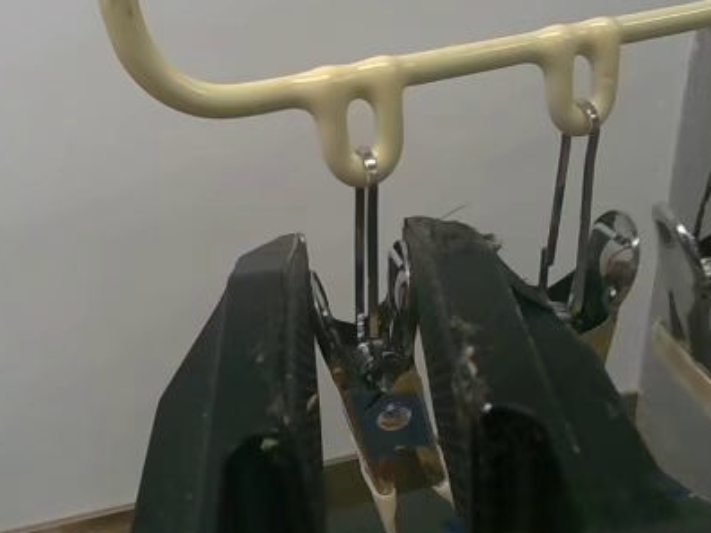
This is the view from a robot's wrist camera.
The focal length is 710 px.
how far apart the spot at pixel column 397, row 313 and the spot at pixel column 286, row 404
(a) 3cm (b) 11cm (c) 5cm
c
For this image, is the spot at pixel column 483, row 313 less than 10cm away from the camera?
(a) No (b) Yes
b
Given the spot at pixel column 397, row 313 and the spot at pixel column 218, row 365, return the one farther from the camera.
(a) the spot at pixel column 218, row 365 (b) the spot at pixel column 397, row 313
b
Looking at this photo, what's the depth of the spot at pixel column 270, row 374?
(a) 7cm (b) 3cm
a
